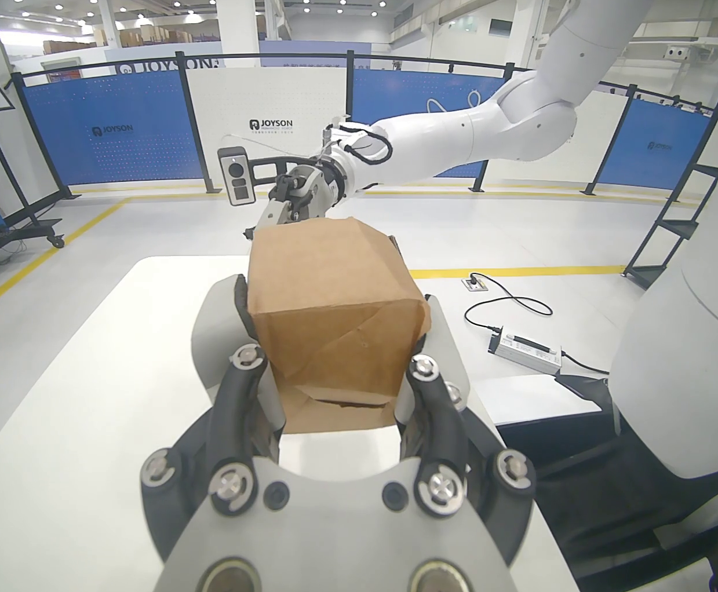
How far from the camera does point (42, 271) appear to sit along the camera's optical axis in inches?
60.03

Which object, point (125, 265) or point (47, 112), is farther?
point (47, 112)

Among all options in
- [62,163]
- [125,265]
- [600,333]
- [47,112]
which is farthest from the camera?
[62,163]

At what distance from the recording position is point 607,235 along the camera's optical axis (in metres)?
2.344

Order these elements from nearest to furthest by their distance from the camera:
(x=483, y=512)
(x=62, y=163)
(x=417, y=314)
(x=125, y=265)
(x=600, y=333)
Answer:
(x=483, y=512)
(x=417, y=314)
(x=600, y=333)
(x=125, y=265)
(x=62, y=163)

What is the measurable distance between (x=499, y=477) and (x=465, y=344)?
1.316 metres

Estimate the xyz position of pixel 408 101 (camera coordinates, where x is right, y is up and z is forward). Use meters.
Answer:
(0.453, 1.786, 2.546)

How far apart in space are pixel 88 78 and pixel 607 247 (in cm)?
446.7

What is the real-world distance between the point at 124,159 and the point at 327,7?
5.012 metres

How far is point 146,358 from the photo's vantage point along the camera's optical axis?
372 millimetres

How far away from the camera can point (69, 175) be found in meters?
2.428

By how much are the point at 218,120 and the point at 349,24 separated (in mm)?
4601

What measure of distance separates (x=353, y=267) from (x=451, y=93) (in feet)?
10.398

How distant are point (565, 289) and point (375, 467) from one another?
1864mm

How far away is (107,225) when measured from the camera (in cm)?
207.1

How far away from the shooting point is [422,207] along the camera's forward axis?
8.818ft

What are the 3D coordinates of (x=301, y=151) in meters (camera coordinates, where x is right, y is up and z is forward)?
(-0.569, 1.424, 2.697)

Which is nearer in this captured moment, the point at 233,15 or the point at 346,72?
the point at 346,72

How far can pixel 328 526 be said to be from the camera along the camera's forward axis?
52 mm

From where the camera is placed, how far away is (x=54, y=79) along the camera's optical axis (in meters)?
1.988

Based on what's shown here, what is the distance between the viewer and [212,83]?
223.3 centimetres

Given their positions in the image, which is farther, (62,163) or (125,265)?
(62,163)

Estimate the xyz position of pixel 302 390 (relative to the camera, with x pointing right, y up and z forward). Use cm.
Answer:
(-2.2, -3.7, 10.8)
